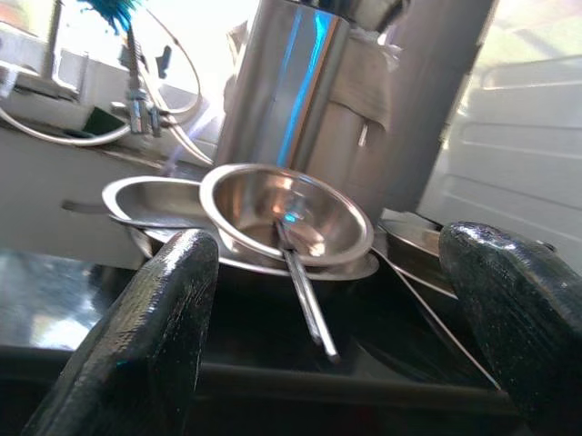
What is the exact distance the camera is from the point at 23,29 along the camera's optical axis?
1.769 feet

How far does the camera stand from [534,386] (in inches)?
2.56

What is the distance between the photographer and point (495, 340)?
0.246 ft

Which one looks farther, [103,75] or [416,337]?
[103,75]

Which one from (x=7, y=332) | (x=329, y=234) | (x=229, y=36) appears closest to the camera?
(x=7, y=332)

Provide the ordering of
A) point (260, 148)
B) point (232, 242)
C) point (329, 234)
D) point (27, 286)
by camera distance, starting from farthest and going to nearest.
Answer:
point (260, 148) → point (329, 234) → point (232, 242) → point (27, 286)

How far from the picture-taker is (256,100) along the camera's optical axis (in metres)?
0.40

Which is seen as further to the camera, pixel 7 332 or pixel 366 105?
pixel 366 105

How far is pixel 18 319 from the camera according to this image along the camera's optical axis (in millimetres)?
146

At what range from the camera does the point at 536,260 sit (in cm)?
7.0

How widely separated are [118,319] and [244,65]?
394 millimetres

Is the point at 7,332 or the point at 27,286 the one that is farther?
the point at 27,286

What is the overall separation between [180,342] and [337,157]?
53.2cm

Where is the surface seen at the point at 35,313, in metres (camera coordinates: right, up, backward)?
(-0.108, -0.044, -0.153)

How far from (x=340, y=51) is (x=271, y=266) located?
0.952ft

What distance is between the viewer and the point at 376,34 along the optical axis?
559mm

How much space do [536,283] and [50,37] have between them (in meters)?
0.67

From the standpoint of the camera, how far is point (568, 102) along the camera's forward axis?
1.415ft

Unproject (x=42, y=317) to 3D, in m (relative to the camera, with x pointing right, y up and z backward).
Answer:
(-0.104, -0.046, -0.152)

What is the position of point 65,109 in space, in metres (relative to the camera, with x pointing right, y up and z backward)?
(-0.356, 0.157, -0.572)

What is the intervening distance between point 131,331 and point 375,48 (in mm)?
580

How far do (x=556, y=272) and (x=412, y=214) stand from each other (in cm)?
61.0

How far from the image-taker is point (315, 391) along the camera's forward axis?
0.17 metres
